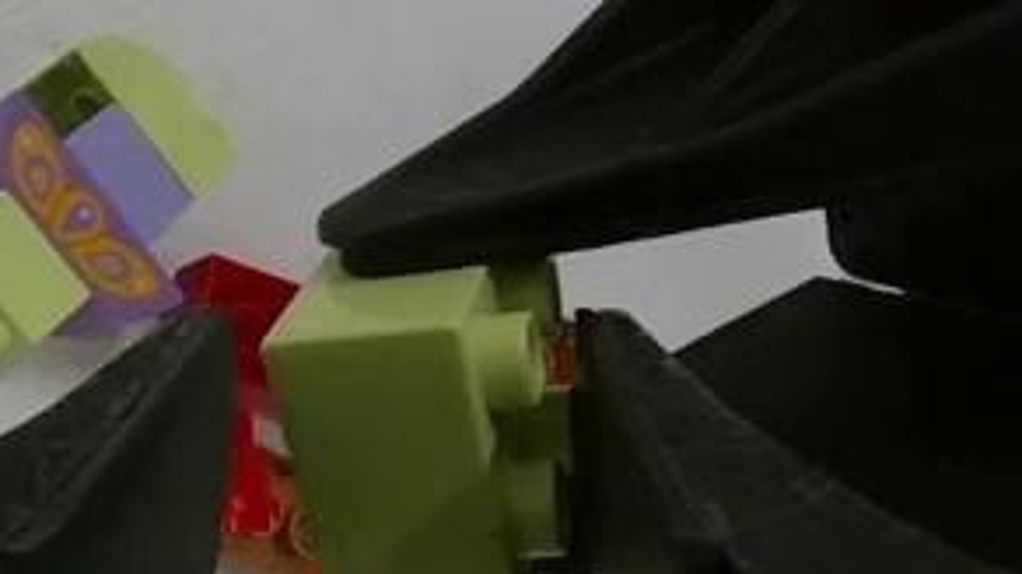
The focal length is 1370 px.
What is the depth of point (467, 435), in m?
0.125
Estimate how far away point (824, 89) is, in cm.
13.0
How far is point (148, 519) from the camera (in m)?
0.116
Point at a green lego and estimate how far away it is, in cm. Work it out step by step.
Position in the image: (428, 439)
Opposite edges: (290, 447), (569, 432)
Span in pixels = sqrt((569 - 290)^2 + (447 - 432)^2) = 279 px
Real span ≈ 2.8 cm
Distance from the camera = focal length * real span / span in pixels = 1370 * 2.8 / 279 = 13.7 cm
